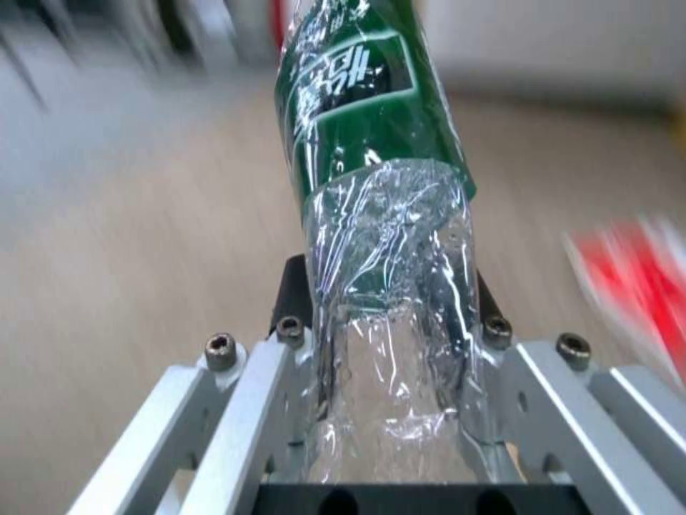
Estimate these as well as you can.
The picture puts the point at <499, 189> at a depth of 62.5cm.
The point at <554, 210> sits 57.6cm from the camera.
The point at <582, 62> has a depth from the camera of 101.6cm.
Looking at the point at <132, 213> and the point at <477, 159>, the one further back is the point at <477, 159>.
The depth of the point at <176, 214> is 56.7cm.
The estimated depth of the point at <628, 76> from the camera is 98.7cm.
